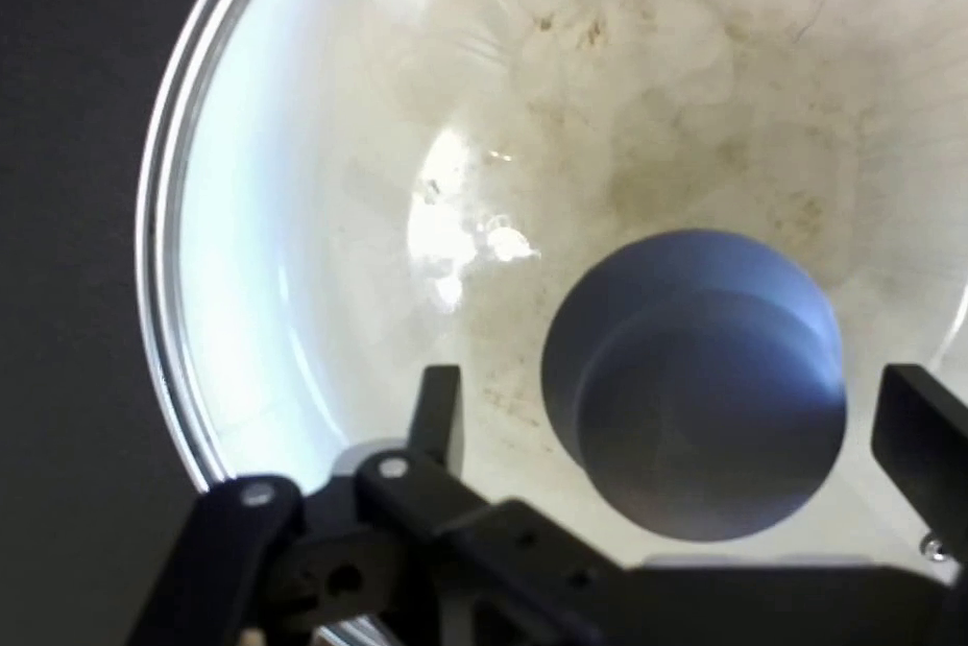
1. i wonder if the knob is wider than 30 mm
Reply YES or NO.
YES
